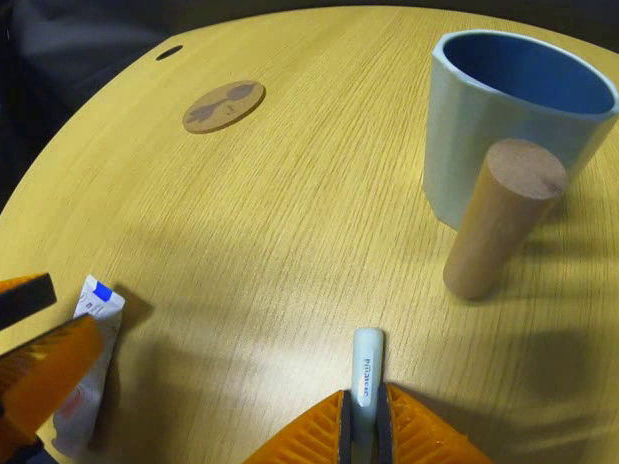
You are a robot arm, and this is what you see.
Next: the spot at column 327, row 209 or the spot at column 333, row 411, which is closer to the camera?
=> the spot at column 333, row 411
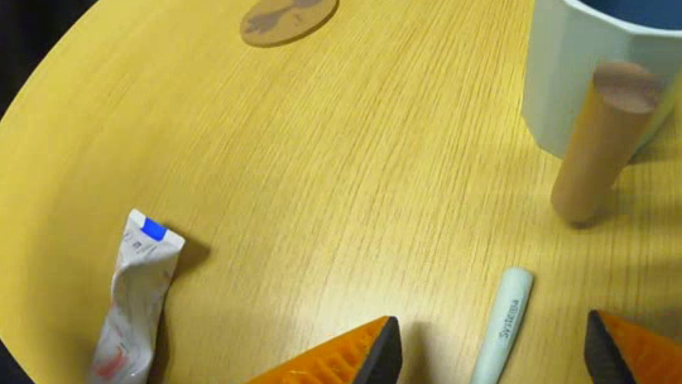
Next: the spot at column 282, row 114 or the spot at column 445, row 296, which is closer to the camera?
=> the spot at column 445, row 296
